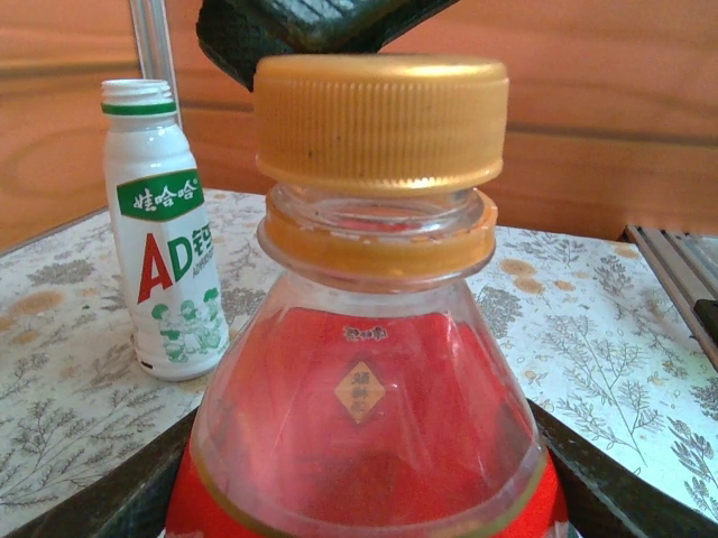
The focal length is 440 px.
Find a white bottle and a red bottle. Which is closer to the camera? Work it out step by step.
White bottle: pixel (166, 235), depth ≈ 26.6 cm
Red bottle: pixel (370, 427), depth ≈ 6.3 cm
Compare the depths: 6.3 < 26.6
Closer to the camera: red bottle
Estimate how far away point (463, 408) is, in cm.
6.6
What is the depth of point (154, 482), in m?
0.061
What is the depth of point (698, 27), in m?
0.495
